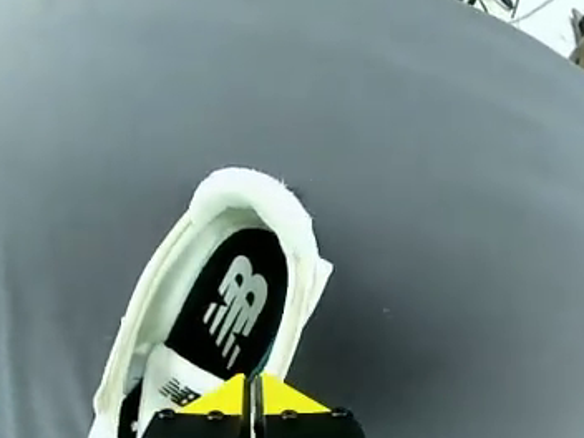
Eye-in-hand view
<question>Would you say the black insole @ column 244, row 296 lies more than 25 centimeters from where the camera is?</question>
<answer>No.</answer>
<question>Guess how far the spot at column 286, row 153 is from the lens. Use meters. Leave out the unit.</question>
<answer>0.258</answer>
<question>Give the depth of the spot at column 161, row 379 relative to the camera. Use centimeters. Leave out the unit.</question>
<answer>13.5</answer>
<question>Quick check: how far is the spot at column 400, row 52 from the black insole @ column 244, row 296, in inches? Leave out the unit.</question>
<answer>10.0</answer>
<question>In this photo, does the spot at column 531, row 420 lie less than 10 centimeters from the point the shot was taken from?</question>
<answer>No.</answer>
